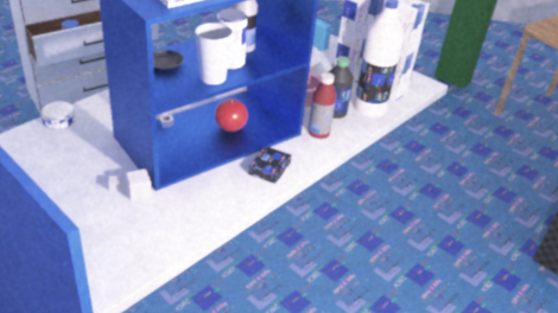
depth order the bottle seen at [342, 87] vs the block seen at [138, 184] - farther: The bottle.
depth gap the point at [322, 46] vs the can seen at [58, 115]: 1.4ft.
farther of the point at [522, 197] and the point at [170, 250]: The point at [522, 197].
distance from camera to the point at [270, 170]: 4.4ft.
the point at [128, 1] distance from viewpoint: 3.5ft.
